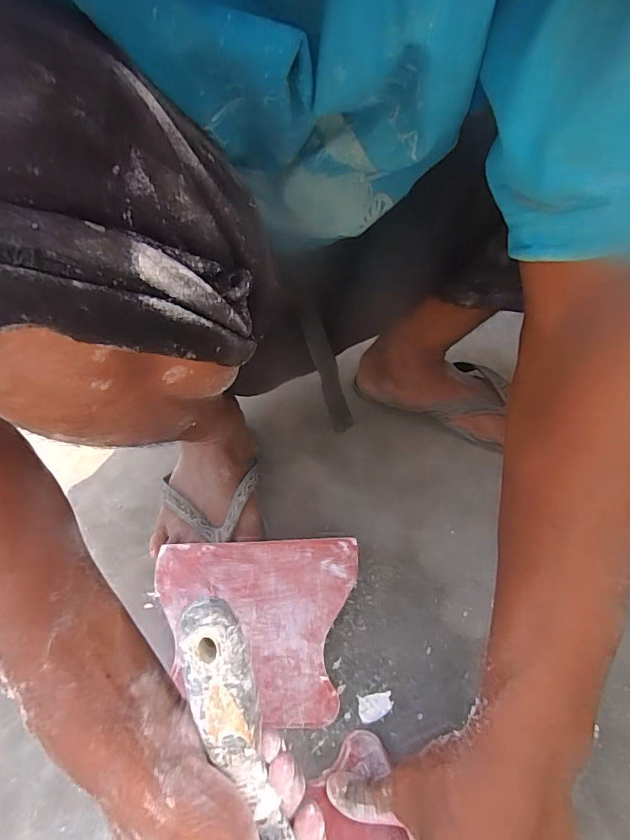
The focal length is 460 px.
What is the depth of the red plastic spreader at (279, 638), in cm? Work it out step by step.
Edge pixels: (154, 584), (356, 584)
Physical size ≈ 15.6 cm
Size in the image = 356 − 154 = 202 px
Distance from the camera = focal length × physical size ÷ size in the image = 460 × 15.6 ÷ 202 = 35.5 cm
